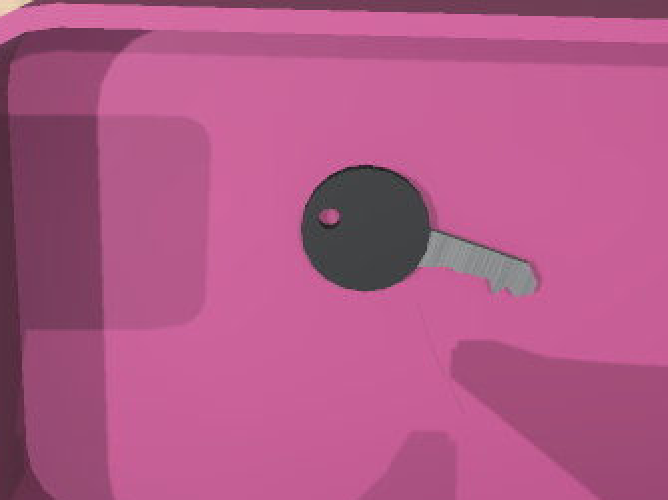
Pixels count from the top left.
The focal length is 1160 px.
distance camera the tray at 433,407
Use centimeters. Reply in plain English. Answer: Close to 22.8 centimetres.
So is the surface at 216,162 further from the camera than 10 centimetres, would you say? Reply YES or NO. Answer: YES.
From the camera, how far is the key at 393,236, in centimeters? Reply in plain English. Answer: The camera is 21.3 centimetres from the key at 393,236.
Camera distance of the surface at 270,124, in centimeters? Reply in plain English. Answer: Close to 20.9 centimetres.
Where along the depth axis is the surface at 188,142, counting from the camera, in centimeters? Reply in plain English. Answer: Depth: 21.0 centimetres.
